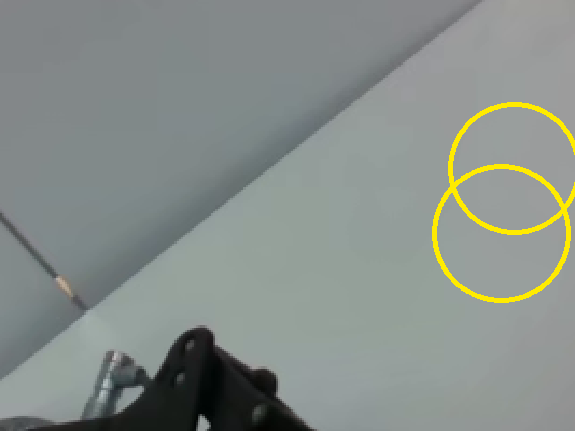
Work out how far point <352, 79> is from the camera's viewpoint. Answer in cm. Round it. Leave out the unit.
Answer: 81
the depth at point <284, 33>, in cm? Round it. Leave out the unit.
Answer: 78
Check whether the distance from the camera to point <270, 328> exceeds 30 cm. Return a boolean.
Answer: True
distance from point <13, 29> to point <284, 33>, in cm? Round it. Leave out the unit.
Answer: 19
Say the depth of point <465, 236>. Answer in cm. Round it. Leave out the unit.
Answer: 62
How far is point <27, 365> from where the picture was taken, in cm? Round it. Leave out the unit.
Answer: 75
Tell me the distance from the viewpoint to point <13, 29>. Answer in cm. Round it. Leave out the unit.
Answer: 69
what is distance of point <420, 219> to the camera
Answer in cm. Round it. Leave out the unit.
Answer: 65
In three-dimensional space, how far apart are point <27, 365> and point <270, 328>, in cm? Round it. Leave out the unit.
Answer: 21
